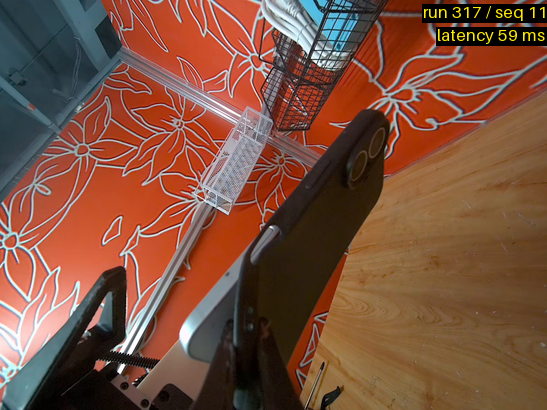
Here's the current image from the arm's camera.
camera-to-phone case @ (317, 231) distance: 12.7 centimeters.
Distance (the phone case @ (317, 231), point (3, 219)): 87.5 centimeters.
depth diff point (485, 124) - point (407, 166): -20.4 centimeters.
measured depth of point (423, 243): 44.7 centimeters.
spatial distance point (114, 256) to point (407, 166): 82.5 centimeters.
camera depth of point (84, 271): 56.9 centimeters.
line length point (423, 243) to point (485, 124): 22.2 centimeters.
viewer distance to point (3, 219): 55.0 centimeters.
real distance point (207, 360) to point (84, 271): 69.1 centimeters.
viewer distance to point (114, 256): 59.4 centimeters.
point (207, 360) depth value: 8.9 centimeters.
